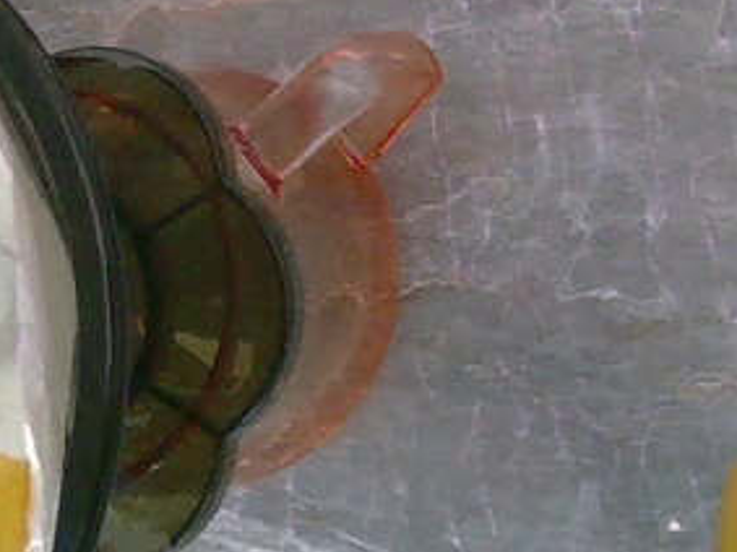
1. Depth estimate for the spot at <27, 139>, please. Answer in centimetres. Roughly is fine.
10 cm
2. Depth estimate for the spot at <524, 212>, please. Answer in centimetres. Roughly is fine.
25 cm
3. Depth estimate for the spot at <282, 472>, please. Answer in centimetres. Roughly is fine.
27 cm
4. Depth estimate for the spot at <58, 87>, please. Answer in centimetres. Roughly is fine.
11 cm
